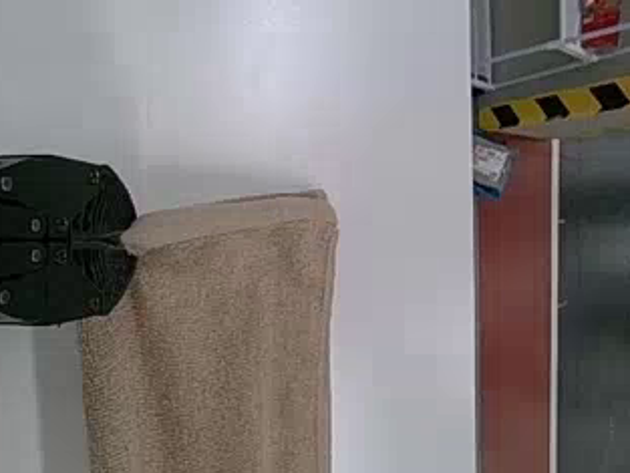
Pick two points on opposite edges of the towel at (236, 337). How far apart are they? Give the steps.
True size ≈ 15.3 cm
Endpoints: (81, 337), (327, 337)
Apparent size = 327 − 81 = 246 px
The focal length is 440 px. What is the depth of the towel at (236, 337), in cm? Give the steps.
Distance from the camera = focal length × true size / apparent size = 440 × 15.3 / 246 = 27.4 cm
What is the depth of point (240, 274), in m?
0.260
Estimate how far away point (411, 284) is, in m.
0.358
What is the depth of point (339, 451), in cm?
31.5
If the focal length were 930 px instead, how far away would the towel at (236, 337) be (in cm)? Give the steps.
Distance from the camera = focal length × true size / apparent size = 930 × 15.3 / 246 = 57.8 cm
